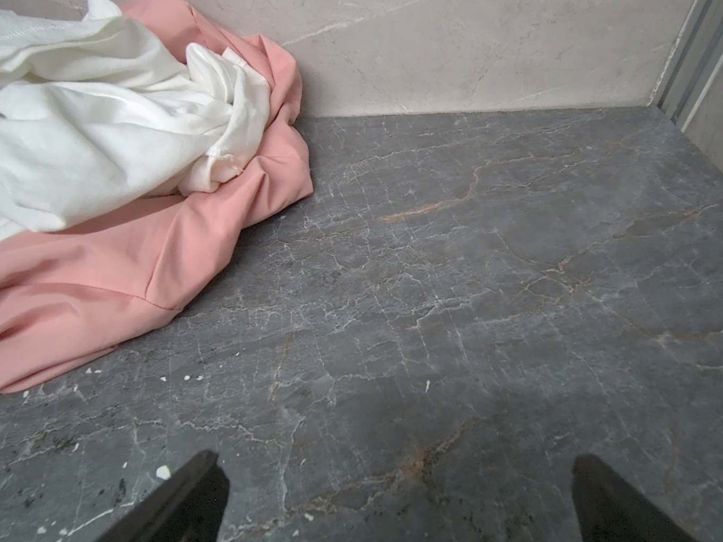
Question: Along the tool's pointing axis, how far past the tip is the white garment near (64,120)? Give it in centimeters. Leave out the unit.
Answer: 15.5

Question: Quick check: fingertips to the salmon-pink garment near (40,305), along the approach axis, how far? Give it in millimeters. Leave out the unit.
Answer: 105

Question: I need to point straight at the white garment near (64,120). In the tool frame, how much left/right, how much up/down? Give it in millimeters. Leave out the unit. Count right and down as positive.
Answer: (-186, -65)

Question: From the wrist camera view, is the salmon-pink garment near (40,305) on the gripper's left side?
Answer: yes

